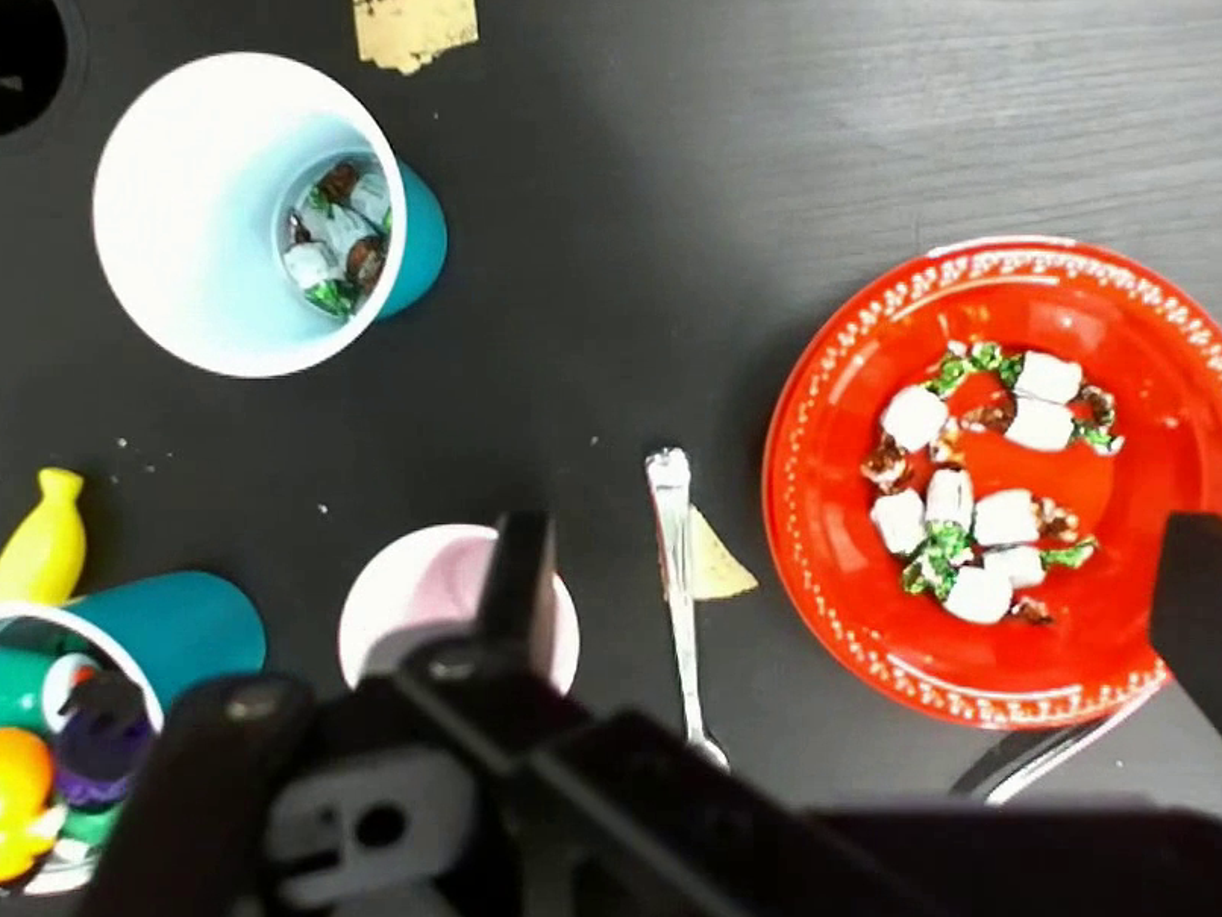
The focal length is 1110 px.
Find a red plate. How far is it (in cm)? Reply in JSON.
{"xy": [1033, 293], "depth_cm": 39.8}
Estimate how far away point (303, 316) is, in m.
0.420
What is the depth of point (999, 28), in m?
0.427
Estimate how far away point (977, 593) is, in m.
0.421
